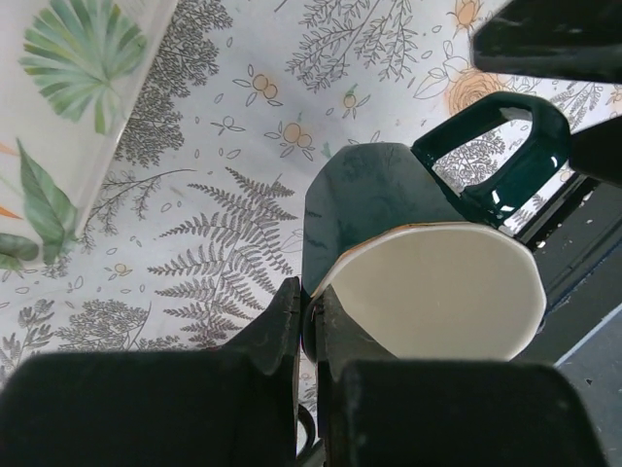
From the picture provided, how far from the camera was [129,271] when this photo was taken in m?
0.275

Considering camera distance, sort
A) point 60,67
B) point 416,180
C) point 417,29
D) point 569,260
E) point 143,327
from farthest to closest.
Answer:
point 569,260 → point 143,327 → point 417,29 → point 60,67 → point 416,180

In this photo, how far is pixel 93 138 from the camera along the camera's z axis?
0.231m

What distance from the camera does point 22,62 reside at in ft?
0.685

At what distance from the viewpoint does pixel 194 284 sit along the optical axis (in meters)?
0.286

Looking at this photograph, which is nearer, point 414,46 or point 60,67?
point 60,67

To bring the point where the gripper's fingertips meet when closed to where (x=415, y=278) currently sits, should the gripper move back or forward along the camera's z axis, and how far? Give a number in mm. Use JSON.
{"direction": "forward", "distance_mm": 19}

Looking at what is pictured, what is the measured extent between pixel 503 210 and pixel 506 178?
1.1cm

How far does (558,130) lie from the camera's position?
109mm

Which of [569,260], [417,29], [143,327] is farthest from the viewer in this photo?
[569,260]

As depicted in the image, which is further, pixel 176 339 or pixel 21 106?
pixel 176 339

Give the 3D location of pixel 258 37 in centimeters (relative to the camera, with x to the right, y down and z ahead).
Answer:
(-3.3, -12.0, 22.6)

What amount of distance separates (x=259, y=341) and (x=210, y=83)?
0.644 ft

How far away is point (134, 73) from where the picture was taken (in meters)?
0.219

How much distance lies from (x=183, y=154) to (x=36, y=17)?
101 millimetres

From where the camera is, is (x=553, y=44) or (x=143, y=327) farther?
(x=143, y=327)

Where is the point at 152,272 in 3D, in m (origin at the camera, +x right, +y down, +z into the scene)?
(-0.118, 0.026, 0.277)

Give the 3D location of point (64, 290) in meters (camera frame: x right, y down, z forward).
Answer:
(-0.180, 0.039, 0.273)

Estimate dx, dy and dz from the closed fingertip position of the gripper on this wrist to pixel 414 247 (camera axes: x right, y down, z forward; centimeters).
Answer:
(4.7, -1.5, 1.8)

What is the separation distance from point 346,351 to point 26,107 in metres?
0.244

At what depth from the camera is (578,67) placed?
0.077 m

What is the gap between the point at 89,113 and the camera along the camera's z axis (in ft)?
0.737

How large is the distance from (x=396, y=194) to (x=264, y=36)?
15.5 centimetres

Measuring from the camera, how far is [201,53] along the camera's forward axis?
0.739 feet

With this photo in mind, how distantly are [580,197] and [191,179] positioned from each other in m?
0.303

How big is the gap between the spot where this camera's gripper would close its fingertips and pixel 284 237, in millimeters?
135

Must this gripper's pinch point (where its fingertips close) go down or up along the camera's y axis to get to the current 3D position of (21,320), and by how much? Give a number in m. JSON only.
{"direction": "down", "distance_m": 0.043}
